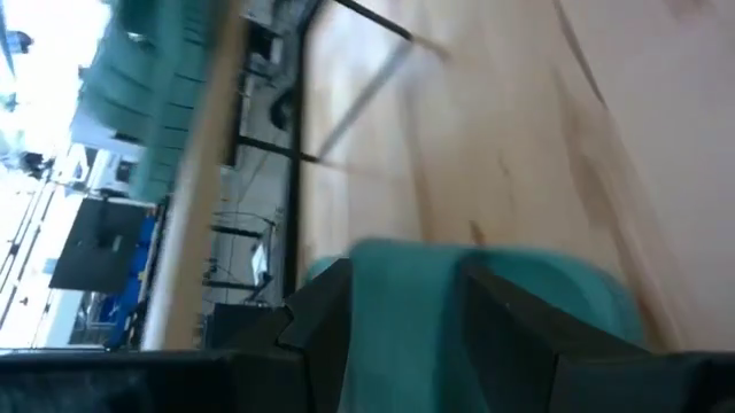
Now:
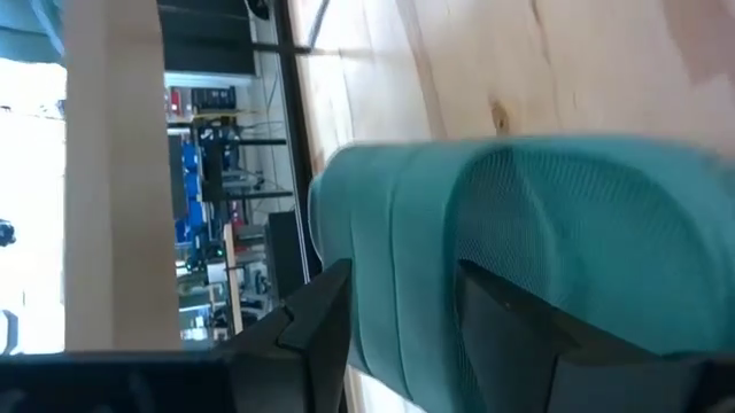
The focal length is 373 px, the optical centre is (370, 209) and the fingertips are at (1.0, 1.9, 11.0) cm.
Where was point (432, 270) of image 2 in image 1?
[428, 327]
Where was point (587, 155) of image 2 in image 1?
[533, 260]
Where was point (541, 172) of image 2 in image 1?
[506, 268]
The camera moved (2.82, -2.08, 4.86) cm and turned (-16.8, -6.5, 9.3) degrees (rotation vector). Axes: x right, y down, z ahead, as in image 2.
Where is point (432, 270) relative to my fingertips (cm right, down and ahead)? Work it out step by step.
In image 1: (428, 327)
Lens distortion: small
Without the rotation = (428, 327) rotated by (16.8, 6.5, -9.3) degrees = (478, 202)
Disparity in y = 202 - 270 = -68 px
Pixels from centre = 202 - 209 = -7 px
Depth = (focal length * move down - pixels from centre * move ahead) / disparity = (373 * (-2.08) - (-7) * 4.86) / (-68) = (-775.84 - (-34.02)) / (-68) = -741.82 / (-68) = 10.9 cm
Right of the camera = (x - centre x) * depth / focal length = (432 - 370) * 10.9 / 373 = 1.8 cm
Down from the camera = (y - centre y) * depth / focal length = (270 - 209) * 10.9 / 373 = 1.8 cm
Offset = (right, down, depth) - fingertips = (1.8, 1.8, 10.9) - (1.0, 1.9, 11.0) = (0.8, -0.1, -0.1) cm
Is that point where the fingertips would close? yes
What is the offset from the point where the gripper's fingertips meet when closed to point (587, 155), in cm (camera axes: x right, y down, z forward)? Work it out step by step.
In image 1: (533, 260)
Lens distortion: small
Without the rotation = (533, 260) rotated by (16.8, 6.5, -9.3) degrees = (587, 117)
Disparity in y = 117 - 155 = -38 px
Pixels from centre = 117 - 209 = -92 px
Depth = (focal length * move down - pixels from centre * move ahead) / disparity = (373 * (-2.08) - (-92) * 4.86) / (-38) = (-775.84 - (-447.12)) / (-38) = -328.72 / (-38) = 8.7 cm
Right of the camera = (x - centre x) * depth / focal length = (587 - 370) * 8.7 / 373 = 5.1 cm
Down from the camera = (y - centre y) * depth / focal length = (155 - 209) * 8.7 / 373 = -1.3 cm
Offset = (right, down, depth) - fingertips = (5.1, -1.3, 8.7) - (1.0, 1.9, 11.0) = (4.1, -3.2, -2.3) cm
Is that point where the fingertips would close? no
